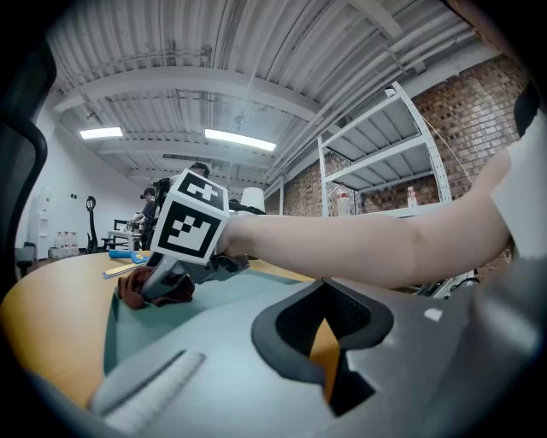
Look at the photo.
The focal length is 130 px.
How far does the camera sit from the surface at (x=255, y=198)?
Approximately 28.4 in.
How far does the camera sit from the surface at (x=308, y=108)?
Approximately 62.2 in.
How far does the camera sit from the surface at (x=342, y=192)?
Approximately 43.4 in.
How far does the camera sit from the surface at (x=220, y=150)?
Approximately 115.8 in.
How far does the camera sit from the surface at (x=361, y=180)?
Approximately 47.9 in.
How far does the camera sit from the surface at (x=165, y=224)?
Approximately 3.9 in.
